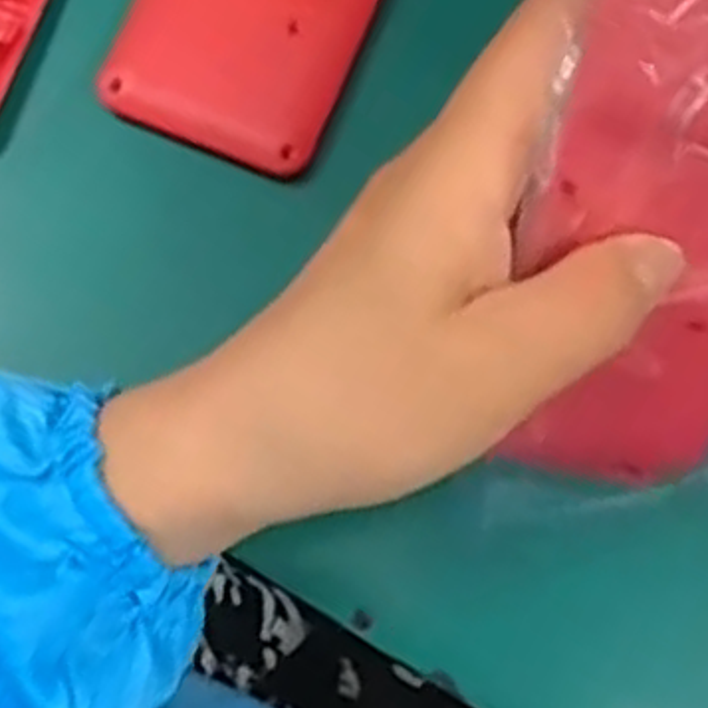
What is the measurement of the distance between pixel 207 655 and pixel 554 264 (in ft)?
1.044

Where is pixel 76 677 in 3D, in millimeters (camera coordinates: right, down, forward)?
(-58, 67, 258)

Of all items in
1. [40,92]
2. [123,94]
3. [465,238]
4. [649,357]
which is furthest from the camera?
[40,92]

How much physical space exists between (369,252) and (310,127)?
9.1 centimetres

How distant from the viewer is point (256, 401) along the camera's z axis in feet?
0.799

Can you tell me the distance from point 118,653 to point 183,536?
32 millimetres

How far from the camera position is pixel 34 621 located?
241mm

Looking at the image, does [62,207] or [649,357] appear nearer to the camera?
[649,357]

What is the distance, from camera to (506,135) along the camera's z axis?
233 mm

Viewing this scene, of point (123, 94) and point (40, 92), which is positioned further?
point (40, 92)

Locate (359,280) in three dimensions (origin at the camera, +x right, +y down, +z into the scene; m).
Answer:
(0.001, -0.014, 0.239)

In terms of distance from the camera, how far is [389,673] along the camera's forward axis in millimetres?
566

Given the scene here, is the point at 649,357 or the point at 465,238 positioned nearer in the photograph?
the point at 465,238

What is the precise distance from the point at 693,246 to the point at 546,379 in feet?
0.147

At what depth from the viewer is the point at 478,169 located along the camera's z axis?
0.235 m

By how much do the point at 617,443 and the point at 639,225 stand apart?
2.27 inches

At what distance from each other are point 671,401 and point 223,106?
13.5 cm

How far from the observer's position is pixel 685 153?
234 millimetres

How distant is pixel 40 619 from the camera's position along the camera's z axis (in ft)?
0.794

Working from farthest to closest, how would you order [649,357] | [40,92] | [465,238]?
[40,92] → [649,357] → [465,238]

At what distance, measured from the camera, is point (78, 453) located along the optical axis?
251 millimetres

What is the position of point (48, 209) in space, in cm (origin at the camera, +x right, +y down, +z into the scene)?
(-12.4, -5.9, 48.7)

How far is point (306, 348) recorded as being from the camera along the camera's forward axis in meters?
0.242
